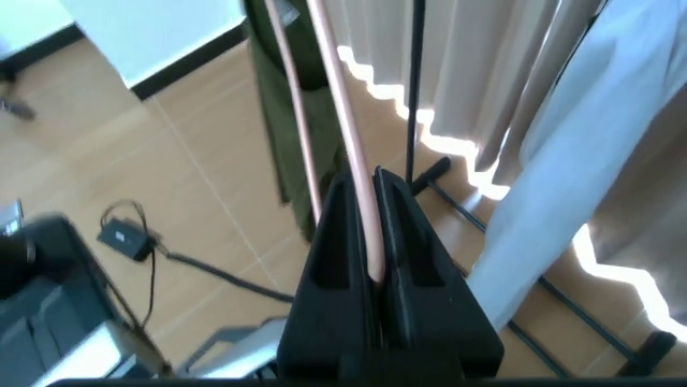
closer one (the spot at [212, 211], the spot at [506, 299]): The spot at [506, 299]
the spot at [633, 360] depth estimate: 838 millimetres
farther from viewpoint the spot at [443, 216] vs the spot at [632, 86]: The spot at [443, 216]
the spot at [637, 99] depth value: 220 millimetres
estimated depth of the spot at [24, 76]: 1897 millimetres
